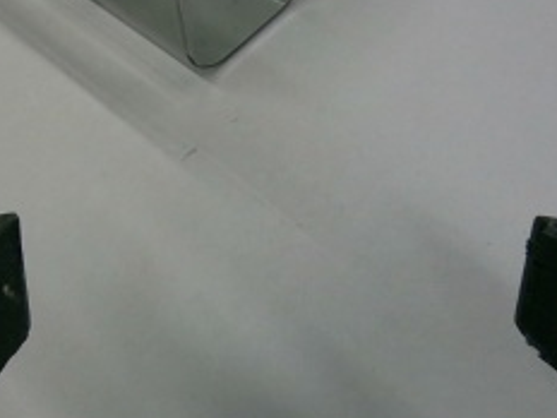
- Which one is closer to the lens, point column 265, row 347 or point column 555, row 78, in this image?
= point column 265, row 347
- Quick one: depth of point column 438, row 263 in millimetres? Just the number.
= 152
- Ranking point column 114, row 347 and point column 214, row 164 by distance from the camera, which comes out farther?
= point column 214, row 164
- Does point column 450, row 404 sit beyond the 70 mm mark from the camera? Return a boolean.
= True
